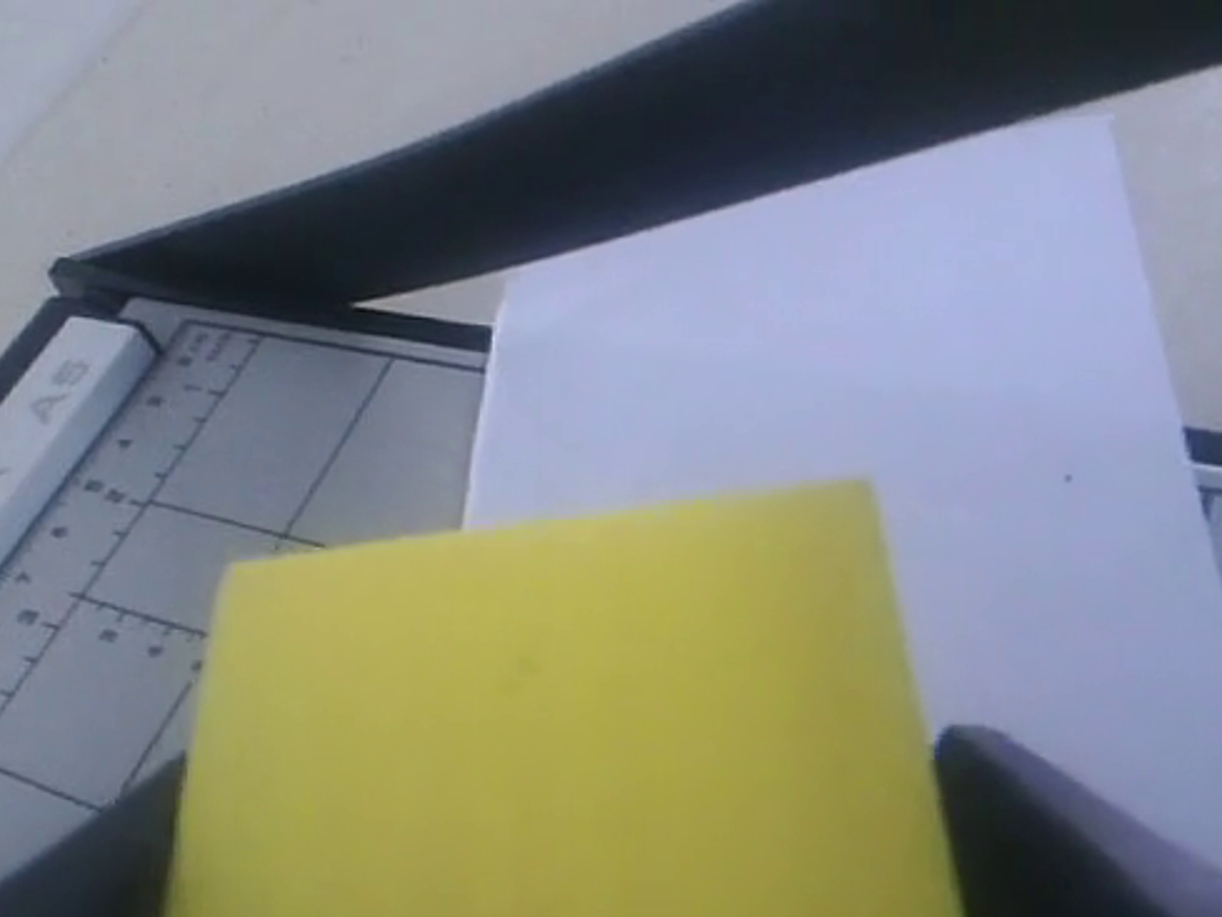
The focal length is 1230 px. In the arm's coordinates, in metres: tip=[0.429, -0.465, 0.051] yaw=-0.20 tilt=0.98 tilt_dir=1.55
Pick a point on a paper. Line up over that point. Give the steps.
Paper: pixel (845, 376)
Spot straight below the gripper: (606, 872)
Gap right in the picture ≈ 0.030 m
Gap up in the picture ≈ 0.088 m
Picture right, in the arm's axes = (cos(yaw), sin(yaw)) = (cos(-0.20), sin(-0.20)) = (0.980, -0.199)
Picture up, in the arm's axes = (-sin(yaw), cos(yaw)) = (0.199, 0.980)
Move = gap right × picture right + gap up × picture up = 0.030 × (0.980, -0.199) + 0.088 × (0.199, 0.980) = (0.047, 0.080) m
New position = tip + move = (0.429, -0.465) + (0.047, 0.080) = (0.476, -0.385) m
Distance to move = √(0.047² + 0.080²) = 0.093 m
Lined up already (within 0.02 m)? 0.093 ≥ 0.02, so no
